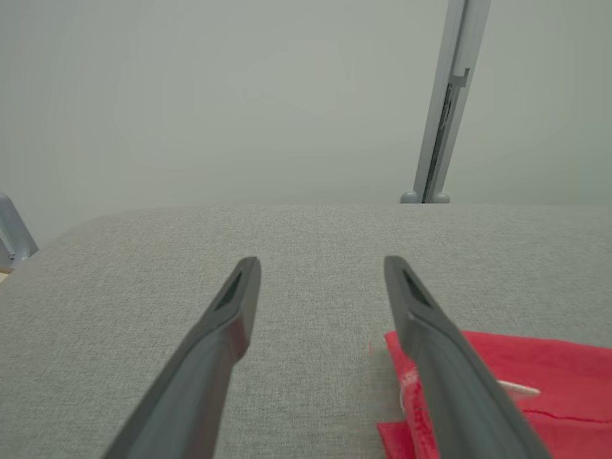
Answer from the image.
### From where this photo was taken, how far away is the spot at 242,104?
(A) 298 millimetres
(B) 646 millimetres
(B) 646 millimetres

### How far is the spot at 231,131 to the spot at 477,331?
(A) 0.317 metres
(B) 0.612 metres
(B) 0.612 metres

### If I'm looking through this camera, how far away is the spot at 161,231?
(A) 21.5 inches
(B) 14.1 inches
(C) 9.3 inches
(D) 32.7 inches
(B) 14.1 inches

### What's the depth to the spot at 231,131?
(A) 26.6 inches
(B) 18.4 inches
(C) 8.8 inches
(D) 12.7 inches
(A) 26.6 inches

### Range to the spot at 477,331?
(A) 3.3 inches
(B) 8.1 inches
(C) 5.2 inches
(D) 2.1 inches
(B) 8.1 inches

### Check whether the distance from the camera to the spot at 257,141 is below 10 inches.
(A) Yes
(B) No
(B) No

